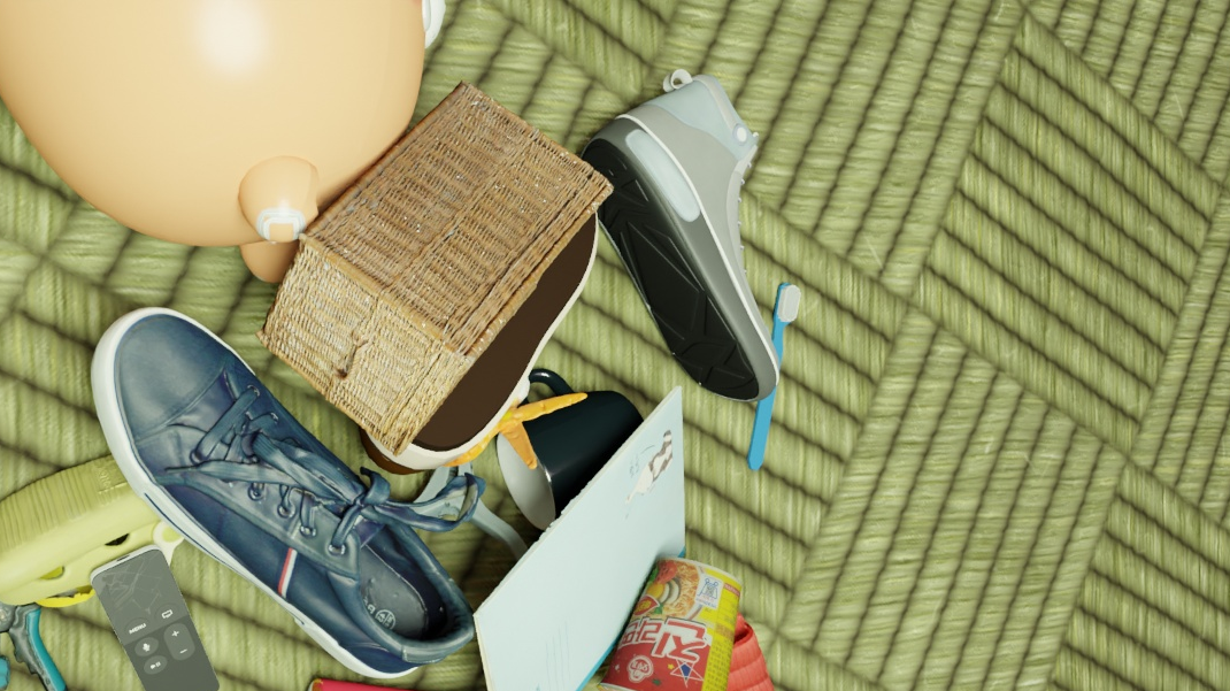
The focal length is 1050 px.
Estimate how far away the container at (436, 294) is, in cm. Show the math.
Edge pixels: (545, 135), (315, 389)
Real size across the view ≈ 20.4 cm
Apparent size = sqrt((545 - 315)^2 + (389 - 135)^2) = 343 px
Distance = focal length * real size / apparent size = 1050 * 20.4 / 343 = 62.4 cm
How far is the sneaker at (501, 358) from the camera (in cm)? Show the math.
Edge pixels: (370, 457), (596, 245)
Real size across the view ≈ 22.9 cm
Apparent size = sqrt((596 - 370)^2 + (457 - 245)^2) = 310 px
Distance = focal length * real size / apparent size = 1050 * 22.9 / 310 = 77.6 cm
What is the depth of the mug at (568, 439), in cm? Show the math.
Edge pixels: (623, 395), (521, 512)
Real size across the view ≈ 12.0 cm
Apparent size = sqrt((623 - 521)^2 + (512 - 395)^2) = 155 px
Distance = focal length * real size / apparent size = 1050 * 12.0 / 155 = 81.3 cm
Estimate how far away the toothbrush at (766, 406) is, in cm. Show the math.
Edge pixels: (790, 283), (756, 470)
Real size across the view ≈ 16.5 cm
Apparent size = sqrt((790 - 756)^2 + (470 - 283)^2) = 190 px
Distance = focal length * real size / apparent size = 1050 * 16.5 / 190 = 91.2 cm
